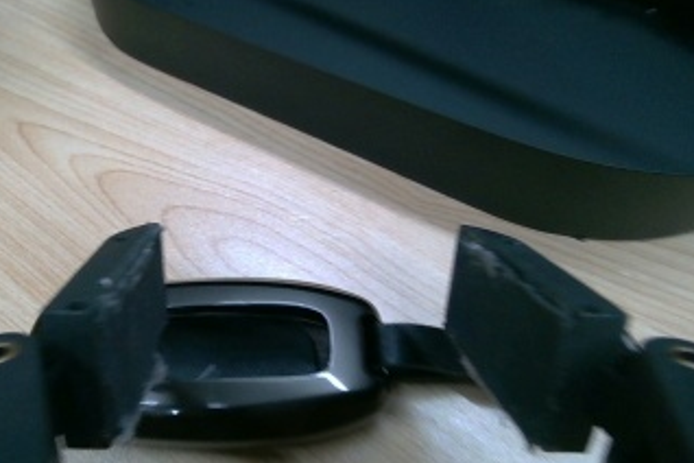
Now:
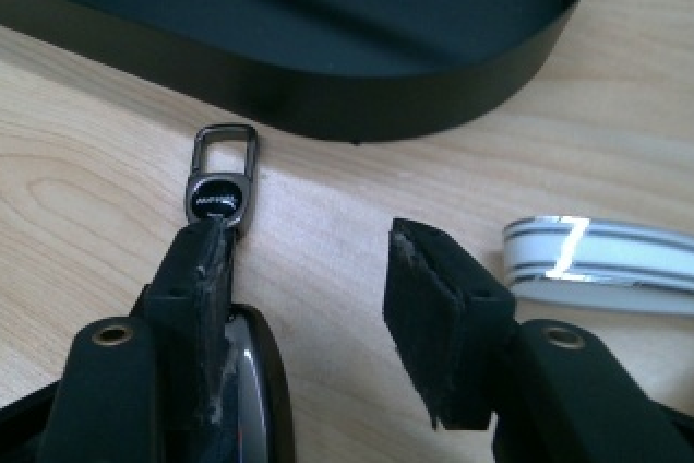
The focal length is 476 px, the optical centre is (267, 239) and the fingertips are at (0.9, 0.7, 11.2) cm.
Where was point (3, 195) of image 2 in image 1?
[182, 250]
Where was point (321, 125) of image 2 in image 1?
[538, 213]
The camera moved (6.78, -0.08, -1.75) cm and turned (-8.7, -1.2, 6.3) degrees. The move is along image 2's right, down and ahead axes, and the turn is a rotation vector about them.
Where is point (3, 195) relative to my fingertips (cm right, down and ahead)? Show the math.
Match in image 1: (182, 250)
Lens distortion: small
With the camera's turn undone = (182, 250) rotated by (8.7, 1.2, -6.3) degrees = (189, 186)
Disparity in x = 189 - 3 = 186 px
Pixels from centre = 189 - 267 = -78 px
Depth = (focal length × move right - pixels from centre × move ahead) / disparity = (476 × 6.78 - (-78) × (-1.75)) / 186 = (3227.28 - 136.5) / 186 = 3090.78 / 186 = 16.6 cm
Right of the camera = (x - centre x) × depth / focal length = (3 - 267) × 16.6 / 476 = -9.2 cm
Down from the camera = (y - centre y) × depth / focal length = (195 - 239) × 16.6 / 476 = -1.5 cm
From the fingertips = (right, down, depth) - fingertips = (-9.2, -1.5, 16.6) - (0.9, 0.7, 11.2) = (-10.1, -2.2, 5.4) cm
Between the fingers? no
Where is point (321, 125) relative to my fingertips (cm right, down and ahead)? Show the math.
Match in image 1: (538, 213)
Lens distortion: small
With the camera's turn undone = (538, 213) rotated by (8.7, 1.2, -6.3) degrees = (550, 107)
Disparity in x = 550 - 321 = 229 px
Pixels from centre = 550 - 267 = 283 px
Depth = (focal length × move right - pixels from centre × move ahead) / disparity = (476 × 6.78 - 283 × (-1.75)) / 229 = (3227.28 - (-495.25)) / 229 = 3722.53 / 229 = 16.3 cm
Right of the camera = (x - centre x) × depth / focal length = (321 - 267) × 16.3 / 476 = 1.8 cm
Down from the camera = (y - centre y) × depth / focal length = (125 - 239) × 16.3 / 476 = -3.9 cm
From the fingertips = (right, down, depth) - fingertips = (1.8, -3.9, 16.3) - (0.9, 0.7, 11.2) = (0.9, -4.6, 5.1) cm
Between the fingers? no
